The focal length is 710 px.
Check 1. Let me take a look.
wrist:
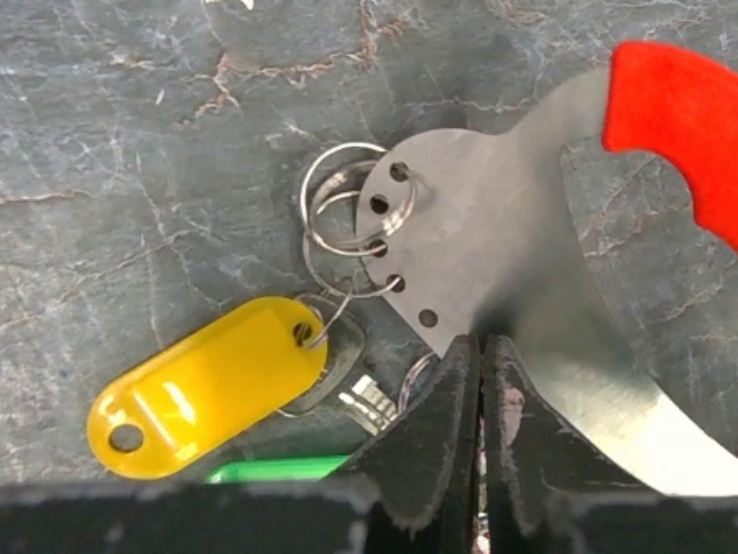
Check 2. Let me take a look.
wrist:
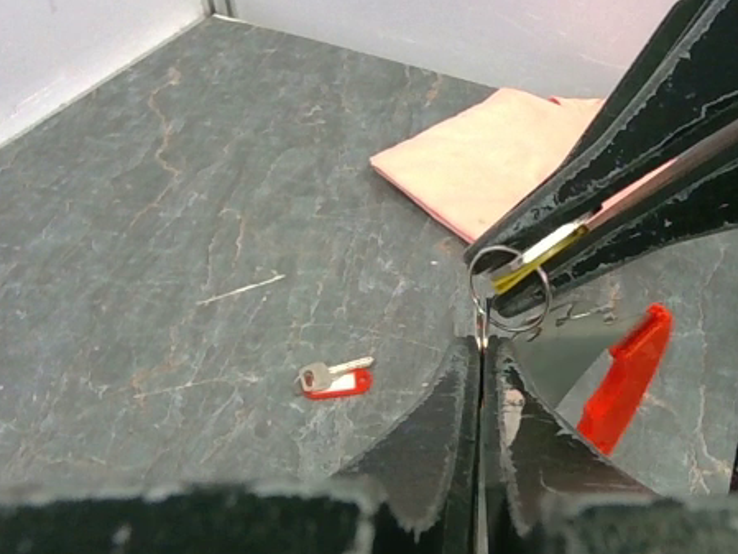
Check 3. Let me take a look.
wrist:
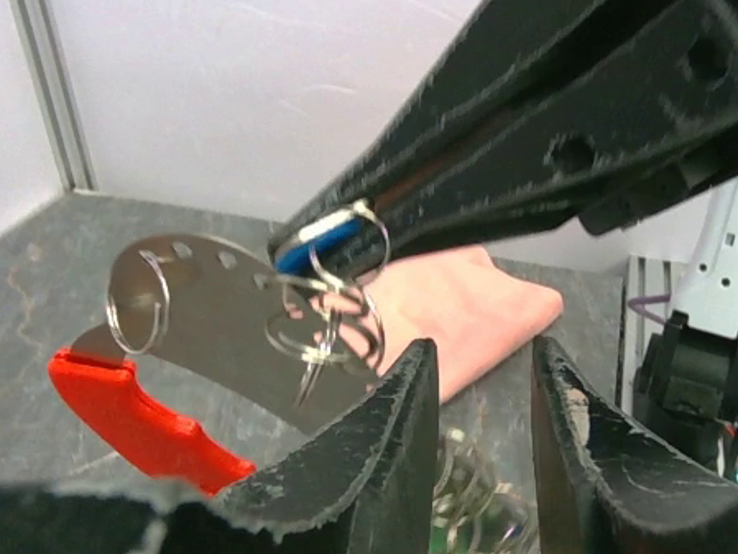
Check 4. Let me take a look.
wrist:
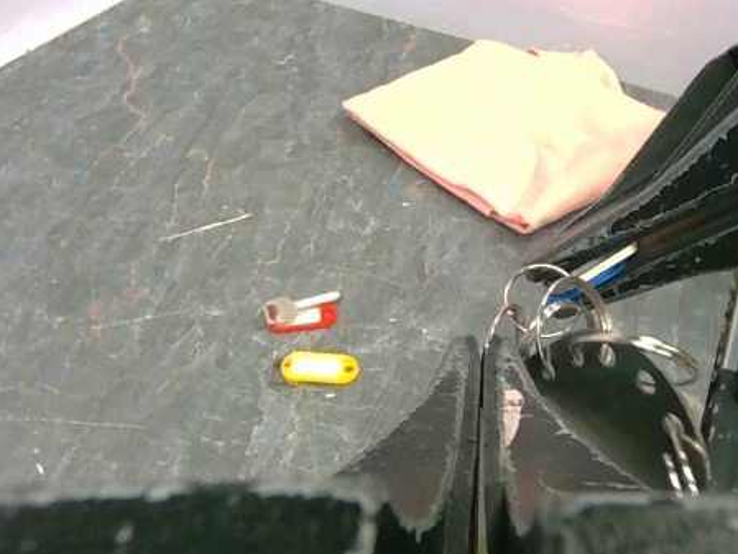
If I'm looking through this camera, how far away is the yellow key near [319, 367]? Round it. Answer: about 19 inches
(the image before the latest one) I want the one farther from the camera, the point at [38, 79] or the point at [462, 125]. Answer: the point at [38, 79]
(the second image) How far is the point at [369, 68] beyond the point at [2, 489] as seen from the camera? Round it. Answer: about 13 inches
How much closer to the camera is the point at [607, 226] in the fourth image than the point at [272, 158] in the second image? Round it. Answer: 22 inches
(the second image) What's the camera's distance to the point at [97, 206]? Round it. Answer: about 26 inches
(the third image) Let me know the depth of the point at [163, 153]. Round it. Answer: about 38 inches
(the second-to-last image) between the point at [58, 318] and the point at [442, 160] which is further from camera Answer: the point at [58, 318]
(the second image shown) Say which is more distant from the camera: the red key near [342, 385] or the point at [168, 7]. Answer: the point at [168, 7]
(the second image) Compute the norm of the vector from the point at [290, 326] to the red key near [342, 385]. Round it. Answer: about 3 inches
